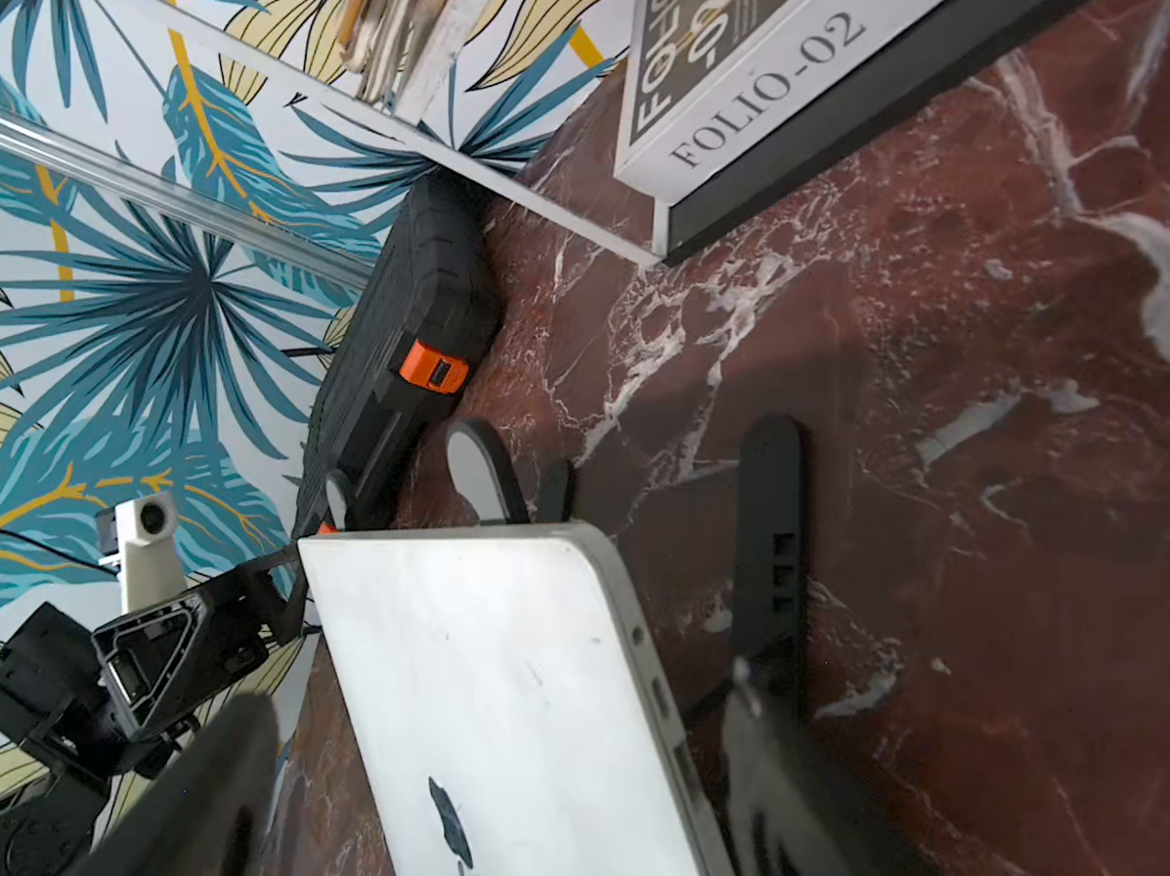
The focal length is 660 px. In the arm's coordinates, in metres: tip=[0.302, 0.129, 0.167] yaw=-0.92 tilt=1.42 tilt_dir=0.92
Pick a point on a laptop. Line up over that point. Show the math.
Laptop: pixel (546, 816)
Spot straight below the gripper: (1104, 865)
Offset right in the image ≈ -0.085 m
Offset up in the image ≈ 0.013 m
Image right, in the arm's axes = (cos(yaw), sin(yaw)) = (cos(-0.92), sin(-0.92)) = (0.606, -0.796)
Image up, in the arm's axes = (-sin(yaw), cos(yaw)) = (0.796, 0.606)
Move = offset right * image right + offset up * image up = -0.085 * (0.606, -0.796) + 0.013 * (0.796, 0.606) = (-0.041, 0.076) m
Goal = tip + move = (0.302, 0.129) + (-0.041, 0.076) = (0.261, 0.205) m
Length of the move = sqrt((-0.041)^2 + 0.076^2) = 0.086 m
Lined up already (within 0.02 m)? 0.086 >= 0.02, so no
